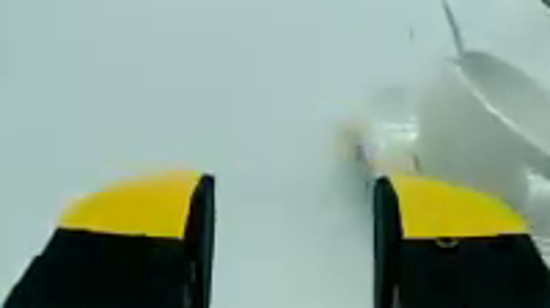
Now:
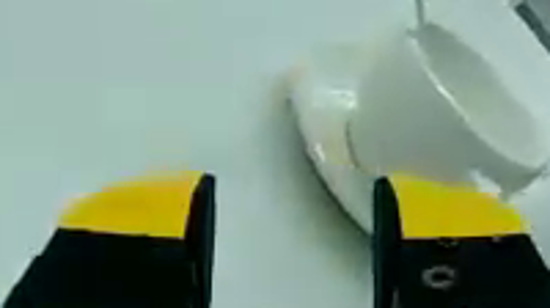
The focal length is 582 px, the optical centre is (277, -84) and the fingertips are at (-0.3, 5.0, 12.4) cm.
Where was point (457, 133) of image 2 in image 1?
[511, 143]
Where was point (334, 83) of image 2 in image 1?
[392, 120]
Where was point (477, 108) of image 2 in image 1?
[525, 118]
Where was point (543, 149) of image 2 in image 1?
out of view
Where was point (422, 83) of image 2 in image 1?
[471, 105]
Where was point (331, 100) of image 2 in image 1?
[392, 135]
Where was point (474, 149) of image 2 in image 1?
[528, 155]
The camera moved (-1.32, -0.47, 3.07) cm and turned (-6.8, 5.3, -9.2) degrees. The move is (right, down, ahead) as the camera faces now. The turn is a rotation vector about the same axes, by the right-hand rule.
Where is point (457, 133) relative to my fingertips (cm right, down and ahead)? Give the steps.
Match in image 1: (511, 143)
Lens distortion: too large to triangulate
Estimated depth ≈ 22.0 cm
Right of the camera ≈ 7.4 cm
Down from the camera ≈ 9.0 cm
Offset = (right, down, depth) - fingertips = (7.4, 9.0, 22.0) - (-0.3, 5.0, 12.4) = (7.7, 4.0, 9.6) cm
Between the fingers? no
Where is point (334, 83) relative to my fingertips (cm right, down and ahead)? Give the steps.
Match in image 1: (392, 120)
Lens distortion: too large to triangulate
Estimated depth ≈ 29.7 cm
Right of the camera ≈ 3.0 cm
Down from the camera ≈ 8.8 cm
Offset = (right, down, depth) - fingertips = (3.0, 8.8, 29.7) - (-0.3, 5.0, 12.4) = (3.3, 3.8, 17.3) cm
Between the fingers? no
